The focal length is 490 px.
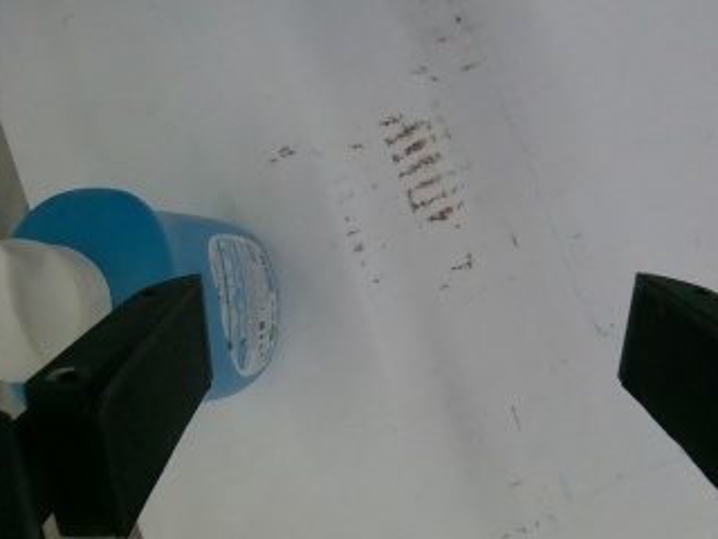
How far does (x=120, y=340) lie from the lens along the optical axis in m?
0.073

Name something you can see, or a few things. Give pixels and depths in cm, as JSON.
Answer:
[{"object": "bottle", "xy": [221, 293], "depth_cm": 19.0}]

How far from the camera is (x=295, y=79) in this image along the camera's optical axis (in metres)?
0.304

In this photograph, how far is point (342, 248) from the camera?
30.0 centimetres

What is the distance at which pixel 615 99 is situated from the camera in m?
0.299

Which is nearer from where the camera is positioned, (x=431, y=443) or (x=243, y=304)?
(x=243, y=304)

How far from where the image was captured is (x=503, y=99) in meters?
0.301

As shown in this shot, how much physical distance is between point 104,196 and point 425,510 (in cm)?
25.2

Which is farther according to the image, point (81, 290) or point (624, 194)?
point (624, 194)

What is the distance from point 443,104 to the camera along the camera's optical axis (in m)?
0.302

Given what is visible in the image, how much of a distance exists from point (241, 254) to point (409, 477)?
0.170 meters

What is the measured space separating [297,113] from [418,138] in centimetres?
7.7

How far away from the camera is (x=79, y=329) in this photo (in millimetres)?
113

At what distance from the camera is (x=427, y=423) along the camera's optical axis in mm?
295

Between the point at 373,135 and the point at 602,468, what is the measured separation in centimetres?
24.7

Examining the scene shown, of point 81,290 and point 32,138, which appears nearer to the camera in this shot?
point 81,290

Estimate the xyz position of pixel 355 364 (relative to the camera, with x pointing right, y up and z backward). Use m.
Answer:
(-0.002, -0.058, -0.297)

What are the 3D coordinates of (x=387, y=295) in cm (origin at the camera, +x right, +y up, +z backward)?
(1.7, -1.6, -29.8)
